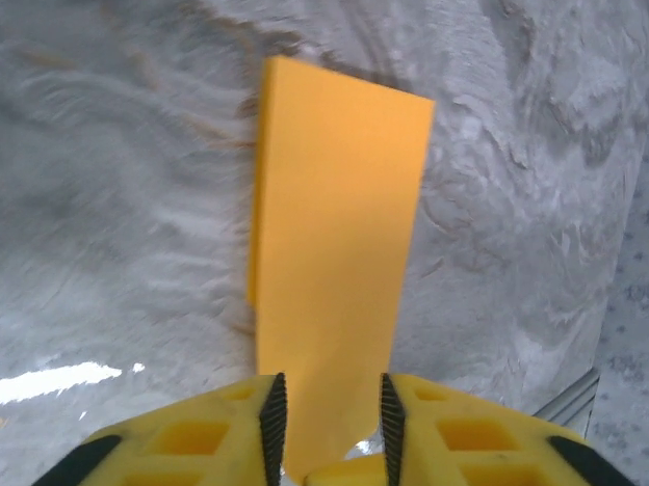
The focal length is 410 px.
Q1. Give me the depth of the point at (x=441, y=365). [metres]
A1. Maybe 0.295 metres.

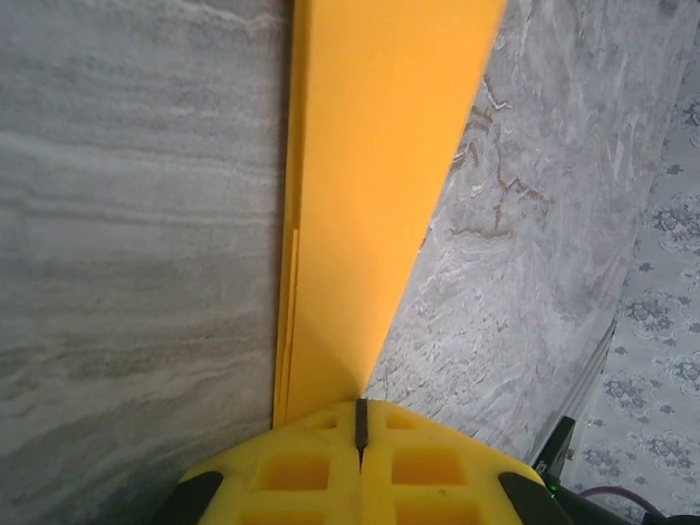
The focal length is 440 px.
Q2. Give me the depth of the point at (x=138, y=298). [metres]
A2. Maybe 0.052 metres.

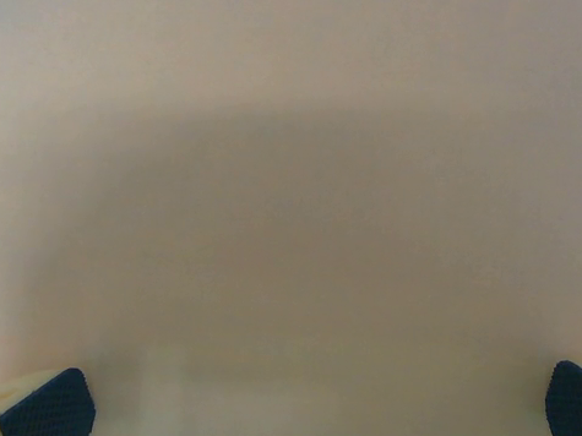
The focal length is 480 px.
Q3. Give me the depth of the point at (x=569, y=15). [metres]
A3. Maybe 0.087 metres.

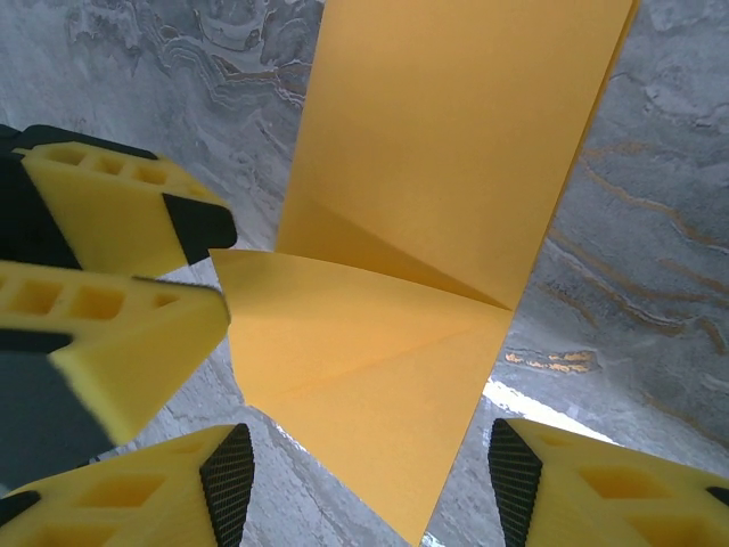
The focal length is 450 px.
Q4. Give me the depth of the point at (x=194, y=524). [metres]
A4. Maybe 0.066 metres.

